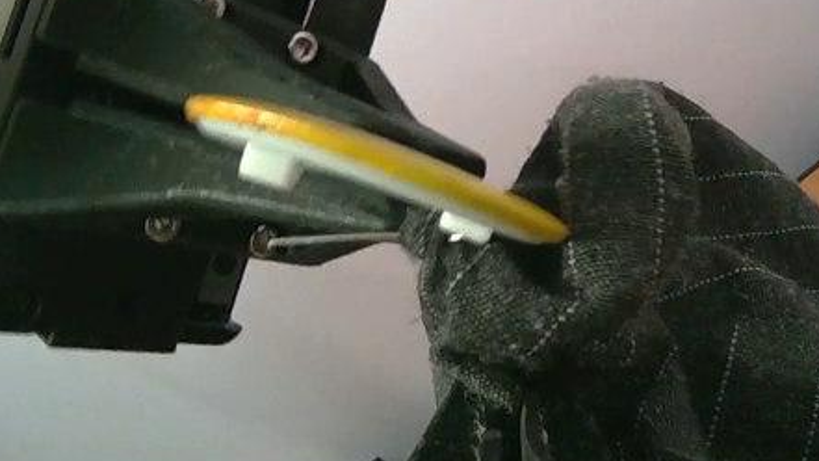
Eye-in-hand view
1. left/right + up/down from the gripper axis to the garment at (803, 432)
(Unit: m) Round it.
0.04 to the right, 0.01 down
